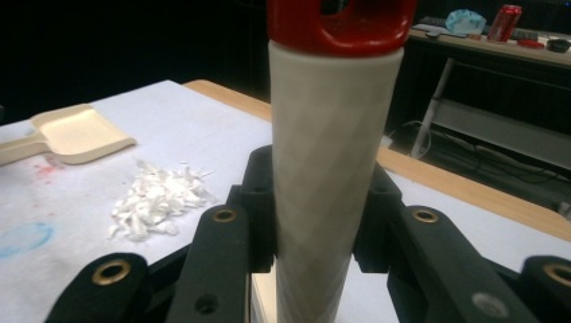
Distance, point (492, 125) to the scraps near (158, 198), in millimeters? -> roughly 1634 millimeters
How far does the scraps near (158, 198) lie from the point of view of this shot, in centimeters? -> roughly 34.8 centimeters
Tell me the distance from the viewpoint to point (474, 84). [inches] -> roughly 56.1 inches
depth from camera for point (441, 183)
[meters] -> roughly 0.458 meters
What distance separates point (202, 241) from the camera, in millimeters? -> roughly 63 millimeters
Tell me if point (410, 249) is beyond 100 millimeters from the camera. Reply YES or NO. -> NO
